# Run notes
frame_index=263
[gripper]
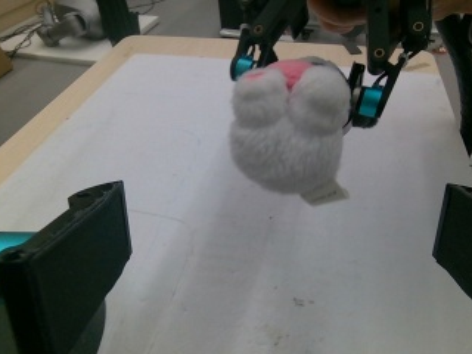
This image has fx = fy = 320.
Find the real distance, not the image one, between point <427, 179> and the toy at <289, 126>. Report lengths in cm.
Around 26.9 centimetres.
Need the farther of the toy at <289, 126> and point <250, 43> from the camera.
Point <250, 43>.
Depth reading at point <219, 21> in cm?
Around 238.3 centimetres.
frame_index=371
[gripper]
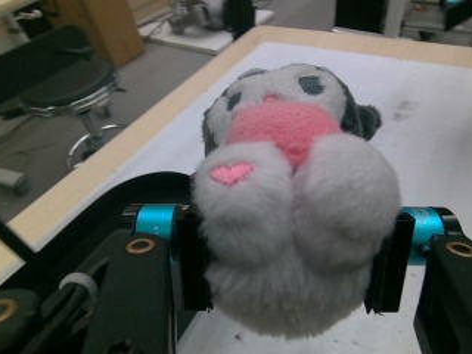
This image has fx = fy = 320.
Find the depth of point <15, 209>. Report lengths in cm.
Around 137.8 centimetres.
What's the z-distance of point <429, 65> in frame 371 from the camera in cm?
Around 48.7 centimetres.
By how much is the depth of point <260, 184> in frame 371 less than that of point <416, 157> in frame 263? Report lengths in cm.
28.4 centimetres.
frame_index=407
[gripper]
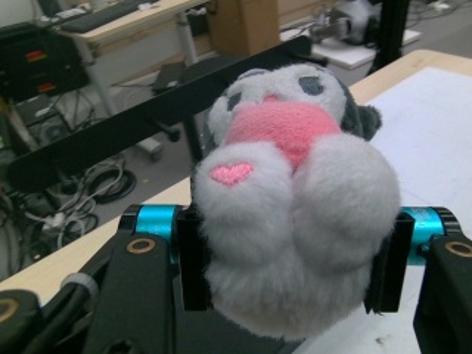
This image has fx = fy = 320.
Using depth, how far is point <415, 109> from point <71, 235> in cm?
Around 133.0 centimetres.
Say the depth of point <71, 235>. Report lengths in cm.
Around 134.5 centimetres.
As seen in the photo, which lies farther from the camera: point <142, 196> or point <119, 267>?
Point <142, 196>.
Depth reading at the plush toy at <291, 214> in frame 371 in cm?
Around 6.4 centimetres.
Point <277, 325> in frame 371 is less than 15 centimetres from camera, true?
Yes.
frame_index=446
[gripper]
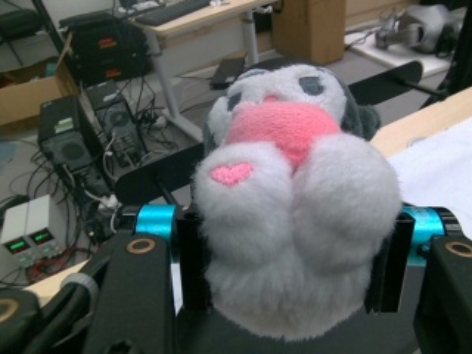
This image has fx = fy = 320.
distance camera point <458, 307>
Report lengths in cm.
Around 5.5 centimetres.
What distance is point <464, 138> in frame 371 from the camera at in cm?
Around 36.8 centimetres.
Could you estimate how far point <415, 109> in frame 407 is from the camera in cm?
Around 49.7 centimetres.
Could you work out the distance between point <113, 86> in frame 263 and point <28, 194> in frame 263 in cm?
Around 21.8 centimetres.
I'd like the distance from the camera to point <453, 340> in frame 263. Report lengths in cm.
Around 22.1 centimetres.
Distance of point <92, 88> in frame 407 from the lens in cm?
Around 243.6 centimetres.
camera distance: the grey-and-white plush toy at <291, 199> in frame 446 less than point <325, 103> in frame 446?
Yes.
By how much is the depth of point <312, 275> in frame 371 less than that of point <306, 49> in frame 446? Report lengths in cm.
217.5 centimetres.
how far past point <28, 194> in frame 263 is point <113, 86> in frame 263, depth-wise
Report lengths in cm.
Around 14.5 centimetres.
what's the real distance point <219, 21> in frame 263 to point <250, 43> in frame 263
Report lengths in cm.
Around 244.3 centimetres.
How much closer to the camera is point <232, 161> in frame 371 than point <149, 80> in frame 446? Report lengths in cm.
245.4 centimetres.
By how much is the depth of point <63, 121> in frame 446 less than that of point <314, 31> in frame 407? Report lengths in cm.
105.2 centimetres.
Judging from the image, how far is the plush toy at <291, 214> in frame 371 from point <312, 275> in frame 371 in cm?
Around 1.4 centimetres.
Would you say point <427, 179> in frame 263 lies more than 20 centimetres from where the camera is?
Yes.
